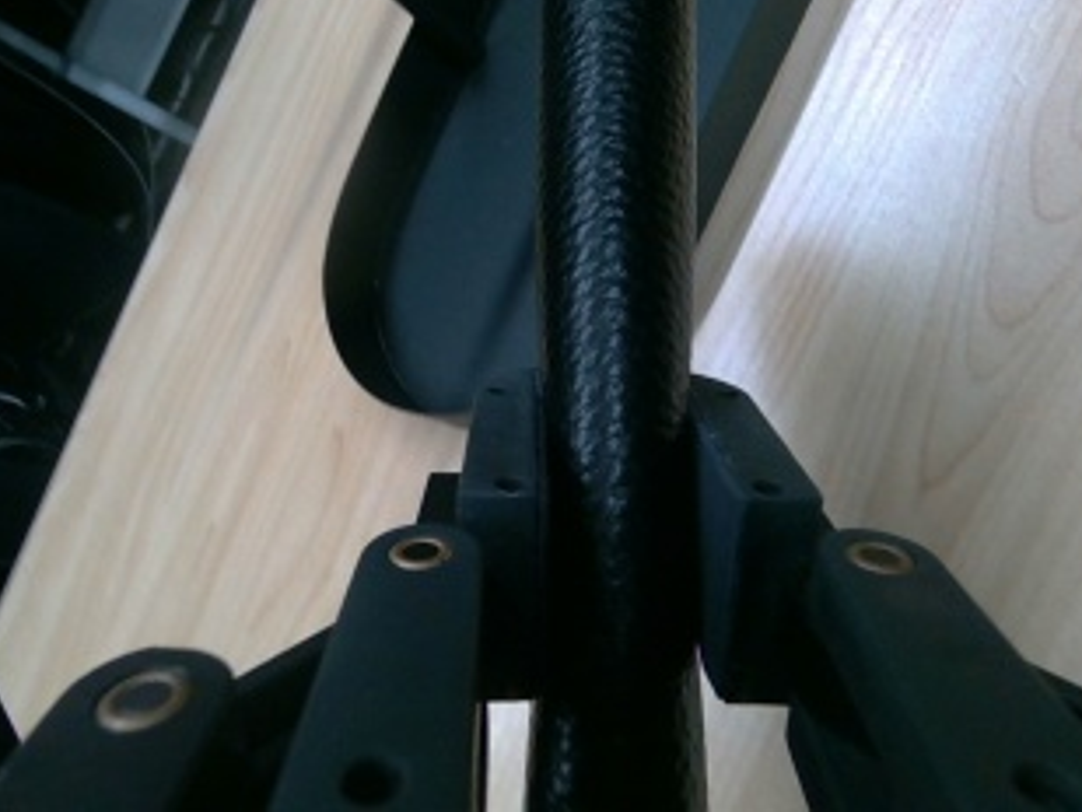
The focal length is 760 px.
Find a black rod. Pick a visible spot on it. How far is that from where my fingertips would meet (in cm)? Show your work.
Where the fingertips would meet: pixel (597, 442), depth ~ 11.4 cm
Black rod: pixel (618, 218), depth ~ 9.5 cm
Forward = object depth - fingertip depth = 9.5 - 11.4 = -1.9 cm
Right of the fingertips ~ 0.1 cm
Down from the fingertips ~ -2.9 cm
Total distance = sqrt(forward**2 + right**2 + down**2) = sqrt((-1.9)**2 + 0.1**2 + (-2.9)**2) = 3.5 cm
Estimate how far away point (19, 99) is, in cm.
147.6
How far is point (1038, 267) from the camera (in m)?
0.194
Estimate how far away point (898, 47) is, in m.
0.228
